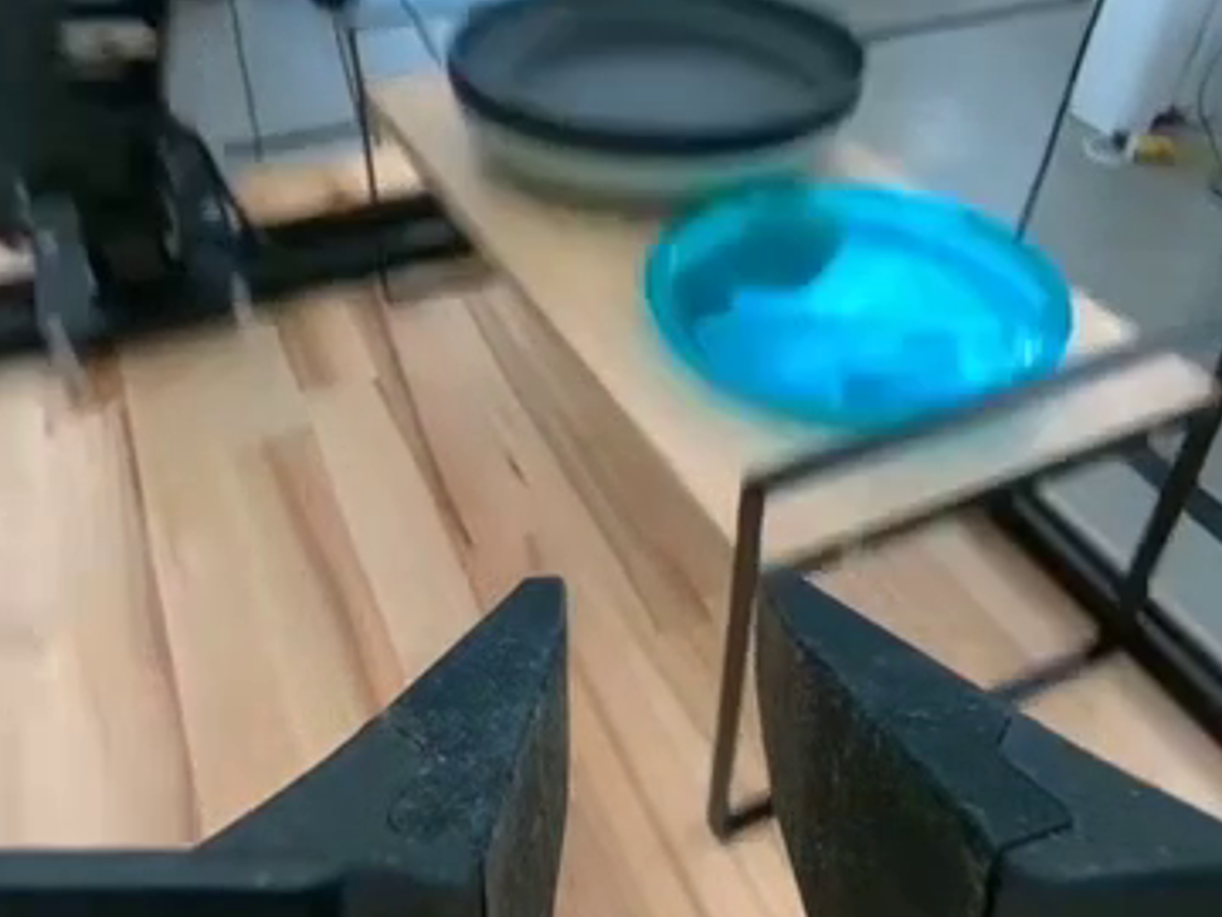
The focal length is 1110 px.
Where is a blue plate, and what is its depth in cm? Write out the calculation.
Position in the image: (853, 300)
Edge pixels: (650, 305), (1070, 305)
Span in pixels = 1070 - 650 = 420 px
True span ≈ 15.4 cm
Depth = focal length * true span / span in pixels = 1110 * 15.4 / 420 = 40.7 cm
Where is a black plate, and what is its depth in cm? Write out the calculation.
Position in the image: (650, 66)
Edge pixels: (449, 67), (860, 67)
Span in pixels = 860 - 449 = 411 px
True span ≈ 19.0 cm
Depth = focal length * true span / span in pixels = 1110 * 19.0 / 411 = 51.3 cm
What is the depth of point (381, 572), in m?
0.526
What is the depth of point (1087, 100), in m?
2.819
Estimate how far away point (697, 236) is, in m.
0.443
